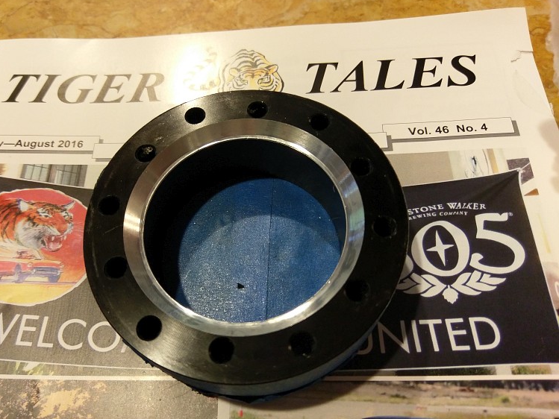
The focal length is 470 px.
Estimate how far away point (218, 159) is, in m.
0.12
